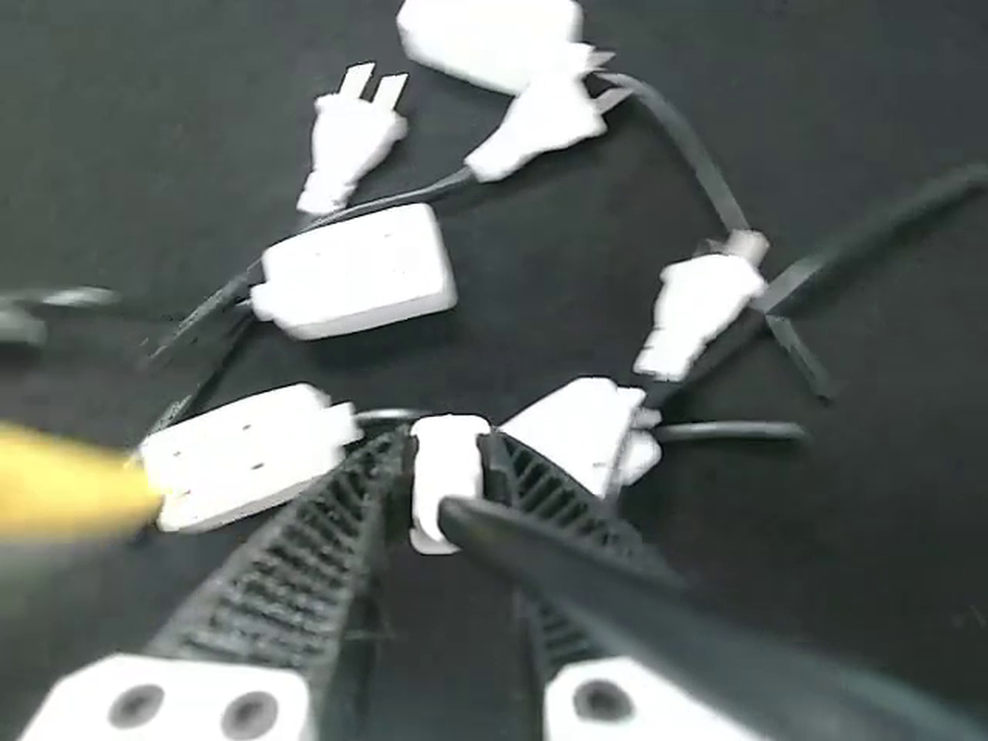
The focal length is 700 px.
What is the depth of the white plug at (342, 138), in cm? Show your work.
Physical size ≈ 2.7 cm
Opposite edges: (313, 133), (390, 147)
Size in the image = √((390 - 313)² + (147 - 133)²) = 78 px
Distance from the camera = focal length · physical size / size in the image = 700 · 2.7 / 78 = 24.2 cm
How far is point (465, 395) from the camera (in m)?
0.211
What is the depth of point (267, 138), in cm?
24.0
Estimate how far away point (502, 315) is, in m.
0.216
